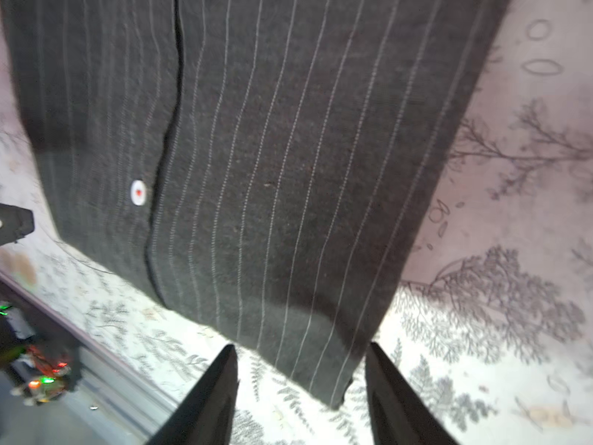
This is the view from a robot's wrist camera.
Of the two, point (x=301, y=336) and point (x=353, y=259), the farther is point (x=301, y=336).
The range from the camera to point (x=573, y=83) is 0.082 m.
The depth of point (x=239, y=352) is 0.181 m.
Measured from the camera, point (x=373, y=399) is 0.086 m away.
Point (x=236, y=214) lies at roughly 0.121 m from the camera.
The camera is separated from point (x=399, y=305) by 0.126 m.
